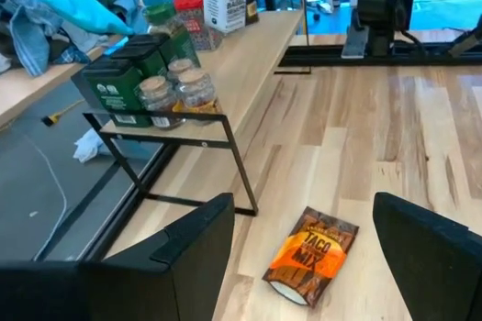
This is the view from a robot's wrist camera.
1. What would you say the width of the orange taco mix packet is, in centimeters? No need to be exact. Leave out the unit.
8
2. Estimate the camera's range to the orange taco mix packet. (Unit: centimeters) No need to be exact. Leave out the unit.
37
